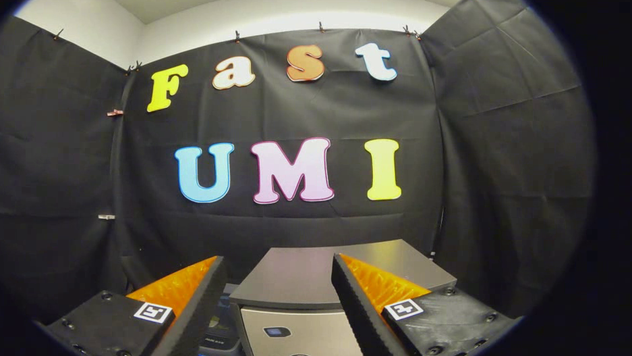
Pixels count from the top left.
<question>How far away from the viewer does the small grey washing machine @ (307,321) sit in meters? Tell me briefly.</question>
<answer>Depth: 0.302 metres.</answer>
<question>What's the straight distance from the spot at pixel (363,48) over to the flat dark-grey top lid @ (294,277) in meters? Answer in a sentence.</question>
<answer>It's about 1.230 metres.</answer>
<question>Quick one: depth of the flat dark-grey top lid @ (294,277) in meters? Tell me briefly.</question>
<answer>Maybe 0.403 metres.</answer>
<question>camera to the spot at pixel (294,92) distance pls
In meters, please. Answer in a sentence.</question>
<answer>I'd estimate 0.981 metres.</answer>
<question>From the camera, how far is the spot at pixel (363,48) in meters? Tell me briefly.</question>
<answer>Maybe 1.000 metres.</answer>
